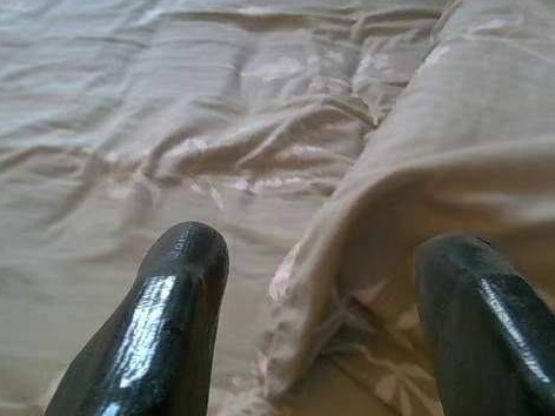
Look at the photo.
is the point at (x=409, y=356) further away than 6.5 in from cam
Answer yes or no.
yes

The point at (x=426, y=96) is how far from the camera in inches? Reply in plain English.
Close to 15.2 in.

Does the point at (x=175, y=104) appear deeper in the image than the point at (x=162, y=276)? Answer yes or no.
yes

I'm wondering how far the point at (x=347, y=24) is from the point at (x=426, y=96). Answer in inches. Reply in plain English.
It comes to 13.8 in.

